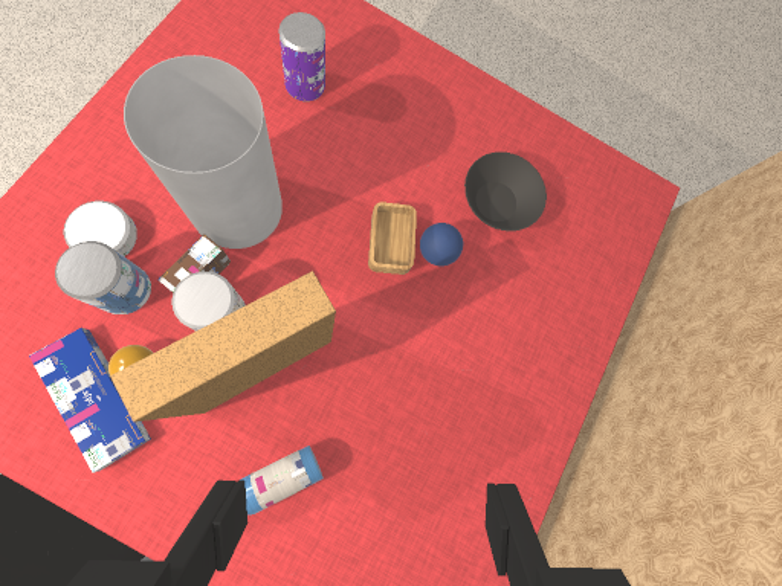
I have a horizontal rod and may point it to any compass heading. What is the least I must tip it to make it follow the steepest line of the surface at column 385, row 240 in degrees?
0 deg
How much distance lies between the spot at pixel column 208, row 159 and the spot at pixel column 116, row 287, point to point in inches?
9.2 inches
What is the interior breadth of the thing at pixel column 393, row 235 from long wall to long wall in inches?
2.2 inches
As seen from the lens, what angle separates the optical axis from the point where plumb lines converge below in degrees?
15 deg
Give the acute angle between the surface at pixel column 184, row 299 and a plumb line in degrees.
89 deg
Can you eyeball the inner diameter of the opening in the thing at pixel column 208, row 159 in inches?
5.3 inches
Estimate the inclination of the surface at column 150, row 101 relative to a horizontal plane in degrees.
90 deg
